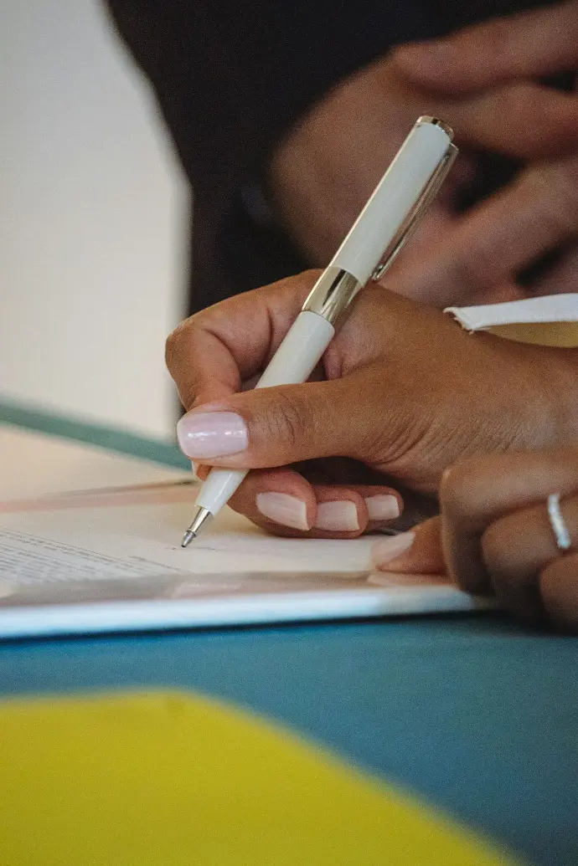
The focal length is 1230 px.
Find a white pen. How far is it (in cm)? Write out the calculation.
Location: (348, 279)
Edges: (182, 543), (442, 124)
Apparent span = sqrt((442 - 182)**2 + (543 - 124)**2) = 493 px
Real span ~ 13.8 cm
Depth = focal length * real span / apparent span = 1230 * 13.8 / 493 = 34.4 cm
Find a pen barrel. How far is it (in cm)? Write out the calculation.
Location: (276, 373)
Edges: (207, 510), (320, 316)
Apparent span = sqrt((320 - 207)**2 + (510 - 316)**2) = 225 px
Real span ~ 6.1 cm
Depth = focal length * real span / apparent span = 1230 * 6.1 / 225 = 33.3 cm
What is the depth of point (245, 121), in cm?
45.7
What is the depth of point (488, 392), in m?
0.340
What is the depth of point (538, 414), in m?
0.341
